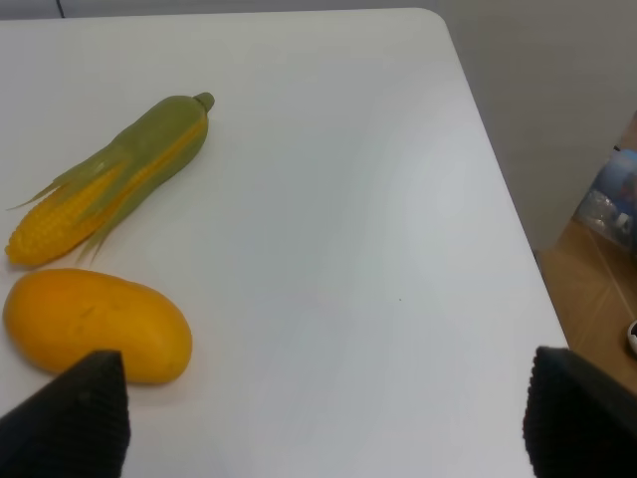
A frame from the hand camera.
Q: From the camera, how far is the spot at (234, 307) in inches? Roughly is fine. Just the number.
A: 17
Q: From the camera, how far is the orange-yellow mango near (98, 323) in inches? Roughly is fine. Just the number.
A: 14
Q: From the camera, how far is the spot at (333, 212) in inches? Roughly is fine. Just the number.
A: 19
